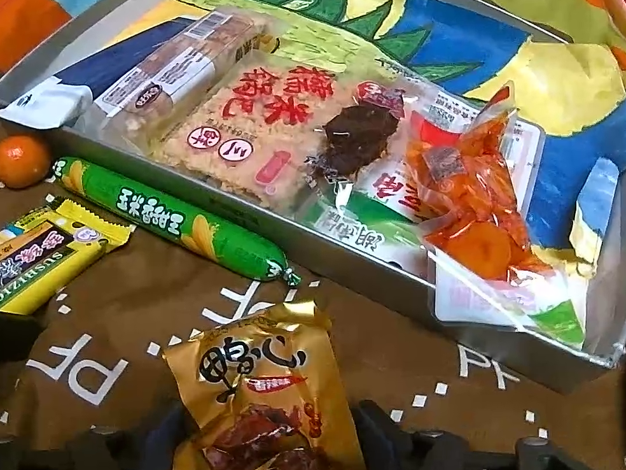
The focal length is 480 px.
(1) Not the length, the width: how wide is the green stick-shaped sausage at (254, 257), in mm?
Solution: 17 millimeters
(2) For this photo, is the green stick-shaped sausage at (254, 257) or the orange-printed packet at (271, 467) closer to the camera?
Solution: The orange-printed packet
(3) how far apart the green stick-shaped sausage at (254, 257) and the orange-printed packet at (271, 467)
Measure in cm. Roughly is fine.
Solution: 9 centimeters
